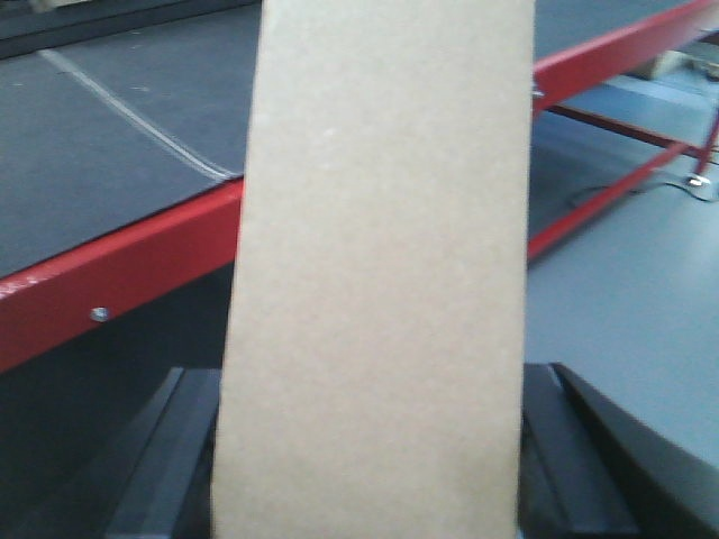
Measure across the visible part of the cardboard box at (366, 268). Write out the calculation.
Real size ~ 4.8 cm
Edges: (235, 264), (525, 274)
Apparent size = sqrt((525 - 235)**2 + (274 - 264)**2) = 290 px
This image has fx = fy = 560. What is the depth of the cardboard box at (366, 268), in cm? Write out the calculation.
Distance from the camera = focal length * real size / apparent size = 560 * 4.8 / 290 = 9.3 cm
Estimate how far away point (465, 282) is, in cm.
9.0
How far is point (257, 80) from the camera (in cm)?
9.7
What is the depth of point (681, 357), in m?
1.462
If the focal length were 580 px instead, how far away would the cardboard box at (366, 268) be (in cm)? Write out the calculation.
Distance from the camera = focal length * real size / apparent size = 580 * 4.8 / 290 = 9.6 cm
